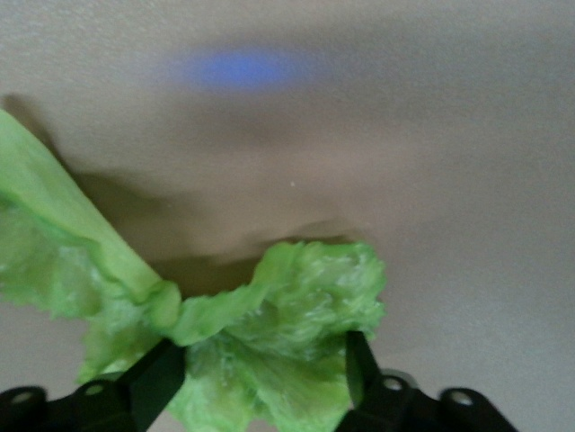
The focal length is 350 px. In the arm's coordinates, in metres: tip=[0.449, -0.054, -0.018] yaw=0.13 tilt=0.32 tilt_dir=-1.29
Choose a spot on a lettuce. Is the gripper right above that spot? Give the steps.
Lettuce: pixel (264, 341)
Spot straight below the gripper: (266, 344)
Error right in the picture ~ 0.000 m
Error up in the picture ~ 0.028 m
Picture right, in the arm's axes = (cos(yaw), sin(yaw)) = (cos(0.13), sin(0.13)) = (0.992, 0.130)
Picture up, in the arm's axes = (-sin(yaw), cos(yaw)) = (-0.130, 0.992)
Move = error right * picture right + error up * picture up = 0.000 * (0.992, 0.130) + 0.028 * (-0.130, 0.992) = (-0.004, 0.028) m
New position = tip + move = (0.449, -0.054) + (-0.004, 0.028) = (0.445, -0.026) m
Length of the move = sqrt((-0.004)**2 + 0.028**2) = 0.028 m
Lined up (within 0.02 m)? 0.028 >= 0.02, so no
